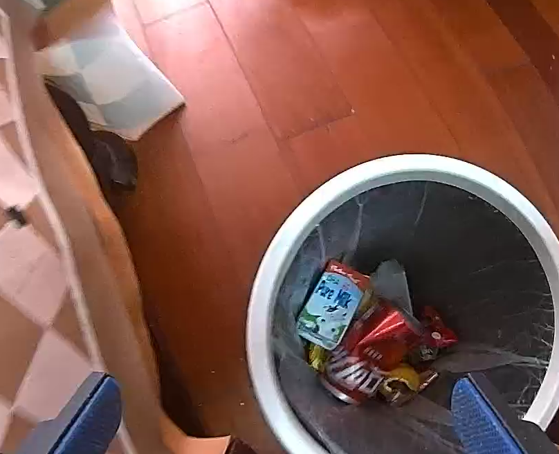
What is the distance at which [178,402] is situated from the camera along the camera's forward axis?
51.4 centimetres

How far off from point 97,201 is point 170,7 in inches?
19.84

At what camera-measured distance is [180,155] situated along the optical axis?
1.949 ft

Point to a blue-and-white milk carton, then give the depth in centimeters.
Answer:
(328, 308), 43.3 centimeters

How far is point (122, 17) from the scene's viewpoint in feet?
2.17

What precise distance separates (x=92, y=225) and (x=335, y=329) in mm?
262

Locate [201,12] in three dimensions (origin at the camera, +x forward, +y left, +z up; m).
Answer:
(0.658, 0.133, 0.370)

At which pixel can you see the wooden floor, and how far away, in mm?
[418,49], 635 mm

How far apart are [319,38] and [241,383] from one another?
533 millimetres

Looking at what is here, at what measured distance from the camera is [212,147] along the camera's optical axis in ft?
1.96

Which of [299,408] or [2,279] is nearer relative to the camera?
[2,279]

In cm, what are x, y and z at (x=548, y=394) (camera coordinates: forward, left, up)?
(25.6, -20.4, -12.3)

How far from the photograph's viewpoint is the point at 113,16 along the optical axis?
46.0 cm

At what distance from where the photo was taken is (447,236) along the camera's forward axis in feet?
1.25

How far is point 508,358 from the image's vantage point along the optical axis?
32.6 centimetres

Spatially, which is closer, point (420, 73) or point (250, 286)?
point (250, 286)

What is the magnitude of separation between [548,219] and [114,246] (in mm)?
600

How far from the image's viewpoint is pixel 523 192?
575 millimetres

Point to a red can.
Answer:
(359, 378)

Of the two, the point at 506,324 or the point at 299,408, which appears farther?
the point at 506,324
